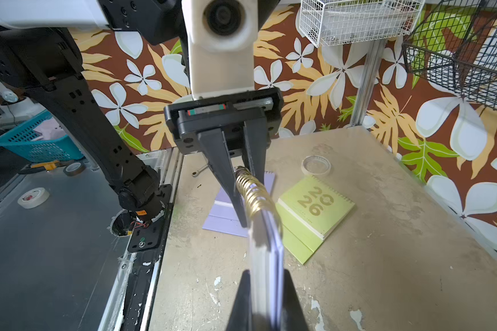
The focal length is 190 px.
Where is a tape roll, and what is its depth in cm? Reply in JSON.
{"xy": [316, 165], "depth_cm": 62.5}
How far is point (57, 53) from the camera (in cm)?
27.1
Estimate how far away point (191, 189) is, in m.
0.601
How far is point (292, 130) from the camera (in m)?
0.823
